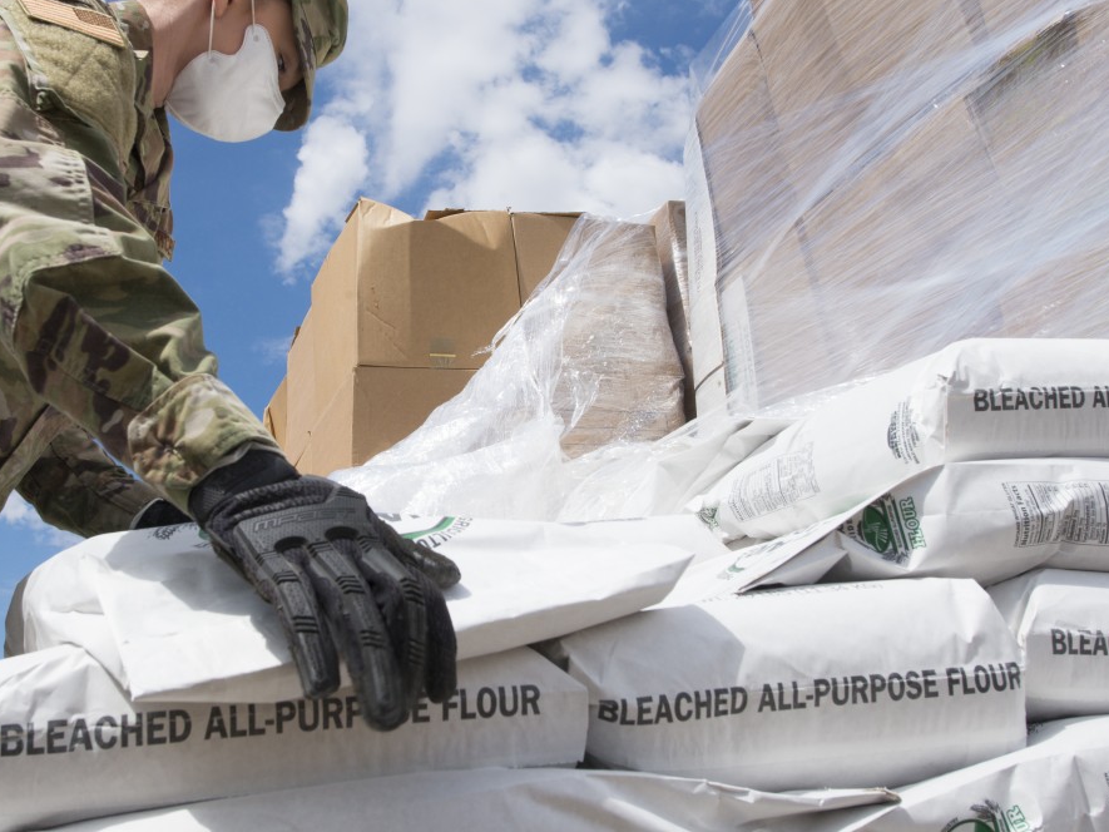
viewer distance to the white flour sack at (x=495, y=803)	3.3 feet
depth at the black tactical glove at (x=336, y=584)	2.9 feet
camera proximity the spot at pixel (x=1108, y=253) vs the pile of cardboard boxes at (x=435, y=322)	the spot at pixel (x=1108, y=253)
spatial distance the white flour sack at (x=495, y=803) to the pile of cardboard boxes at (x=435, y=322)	6.1 feet
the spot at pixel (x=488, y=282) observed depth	9.5 feet
